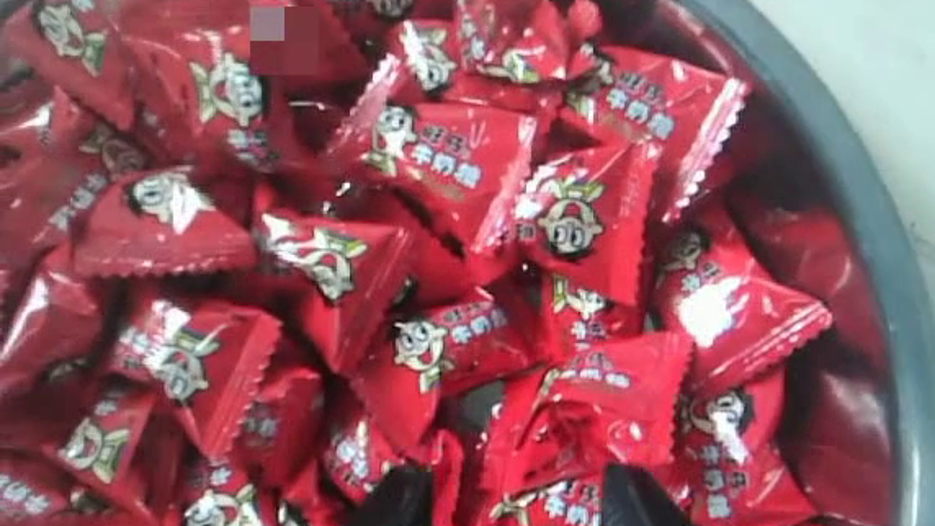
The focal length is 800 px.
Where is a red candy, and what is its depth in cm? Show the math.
Position in the image: (742, 317)
Edges: (666, 248), (775, 363)
Apparent span = √((775 − 666)² + (363 − 248)²) = 158 px
Actual span ≈ 3.3 cm
Depth = focal length × actual span ÷ apparent span = 800 × 3.3 ÷ 158 = 16.7 cm
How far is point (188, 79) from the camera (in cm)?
14.9
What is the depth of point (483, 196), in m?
0.160
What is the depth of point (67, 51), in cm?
16.5
